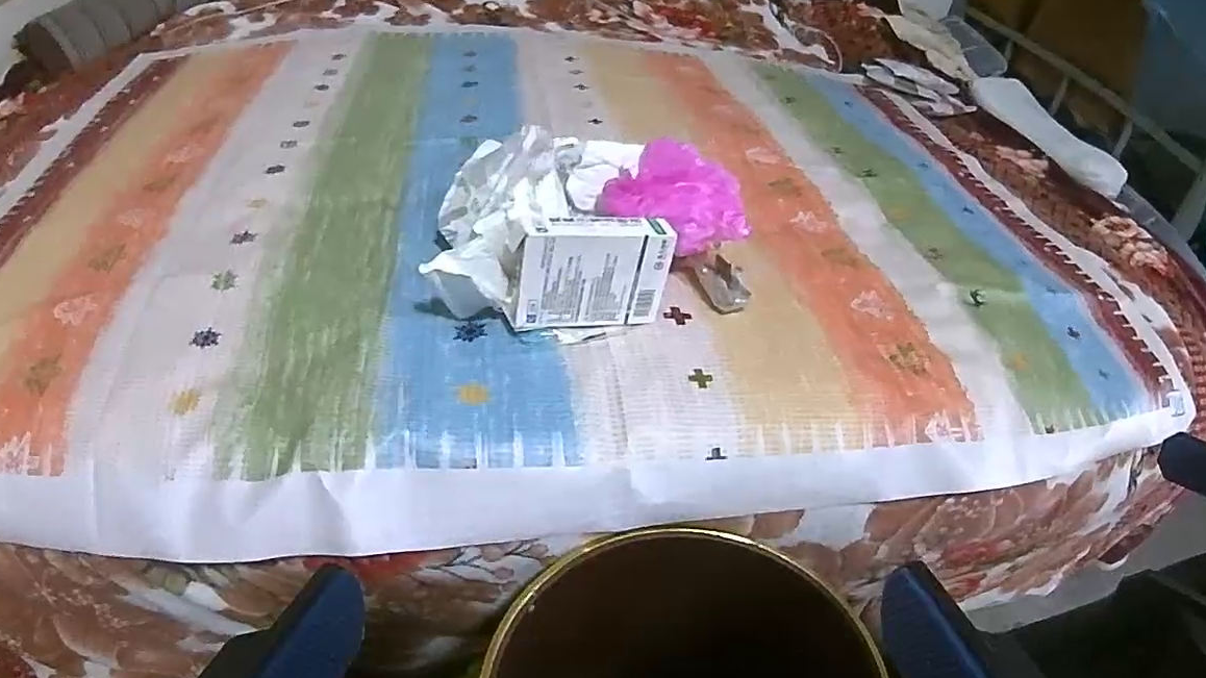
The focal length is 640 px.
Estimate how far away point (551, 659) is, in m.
0.453
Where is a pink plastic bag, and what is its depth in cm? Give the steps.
Position in the image: (683, 187)
Opposite edges: (634, 173), (747, 236)
Apparent size = sqrt((747 - 634)**2 + (236 - 173)**2) = 129 px
Real size ~ 9.8 cm
Distance from the camera = focal length * real size / apparent size = 640 * 9.8 / 129 = 48.6 cm
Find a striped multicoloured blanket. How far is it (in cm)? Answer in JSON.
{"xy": [185, 348], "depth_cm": 36.2}
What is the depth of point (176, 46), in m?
0.780
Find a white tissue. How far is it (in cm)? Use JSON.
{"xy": [481, 240], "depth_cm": 38.3}
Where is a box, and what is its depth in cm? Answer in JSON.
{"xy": [585, 272], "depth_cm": 39.8}
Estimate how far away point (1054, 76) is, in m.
1.036
